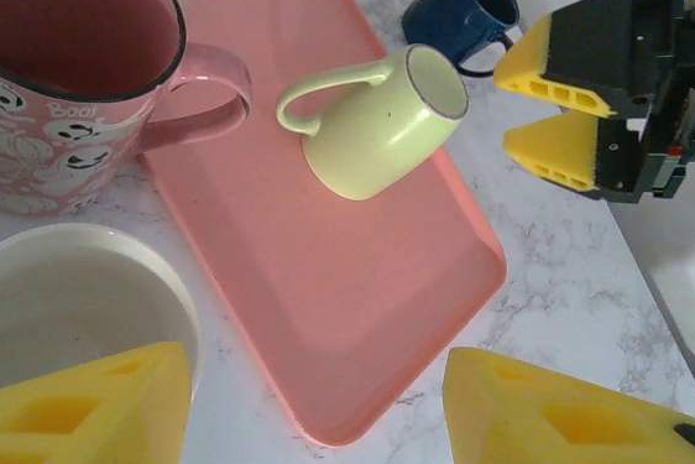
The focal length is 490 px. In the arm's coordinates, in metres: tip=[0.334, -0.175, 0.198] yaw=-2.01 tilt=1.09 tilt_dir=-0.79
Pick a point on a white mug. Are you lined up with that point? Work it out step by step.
White mug: at (61, 296)
Spot straight below the gripper: (108, 422)
Gap right in the image ~ -0.037 m
Gap up in the image ~ 0.046 m
Image right, in the arm's axes = (cos(yaw), sin(yaw)) = (cos(-2.01), sin(-2.01)) = (-0.425, -0.905)
Image up, in the arm's axes = (-sin(yaw), cos(yaw)) = (0.905, -0.425)
Move = gap right * image right + gap up * image up = -0.037 * (-0.425, -0.905) + 0.046 * (0.905, -0.425) = (0.057, 0.014) m
Goal = tip + move = (0.334, -0.175) + (0.057, 0.014) = (0.391, -0.161) m
Length of the move = sqrt(0.057**2 + 0.014**2) = 0.059 m
Lined up (within 0.02 m)? 0.059 >= 0.02, so no
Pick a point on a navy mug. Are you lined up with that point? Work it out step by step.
Navy mug: at (465, 11)
Spot straight below the gripper: (108, 422)
Gap right in the image ~ 0.231 m
Gap up in the image ~ 0.364 m
Image right, in the arm's axes = (cos(yaw), sin(yaw)) = (cos(-2.01), sin(-2.01)) = (-0.425, -0.905)
Image up, in the arm's axes = (-sin(yaw), cos(yaw)) = (0.905, -0.425)
Move = gap right * image right + gap up * image up = 0.231 * (-0.425, -0.905) + 0.364 * (0.905, -0.425) = (0.231, -0.364) m
Goal = tip + move = (0.334, -0.175) + (0.231, -0.364) = (0.565, -0.539) m
Length of the move = sqrt(0.231**2 + (-0.364)**2) = 0.431 m
Lined up (within 0.02 m)? 0.431 >= 0.02, so no
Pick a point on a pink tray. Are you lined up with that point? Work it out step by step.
Pink tray: at (346, 295)
Spot straight below the gripper: (108, 422)
Gap right in the image ~ 0.144 m
Gap up in the image ~ 0.092 m
Image right, in the arm's axes = (cos(yaw), sin(yaw)) = (cos(-2.01), sin(-2.01)) = (-0.425, -0.905)
Image up, in the arm's axes = (-sin(yaw), cos(yaw)) = (0.905, -0.425)
Move = gap right * image right + gap up * image up = 0.144 * (-0.425, -0.905) + 0.092 * (0.905, -0.425) = (0.022, -0.169) m
Goal = tip + move = (0.334, -0.175) + (0.022, -0.169) = (0.356, -0.344) m
Length of the move = sqrt(0.022**2 + (-0.169)**2) = 0.170 m
Lined up (within 0.02 m)? 0.170 >= 0.02, so no
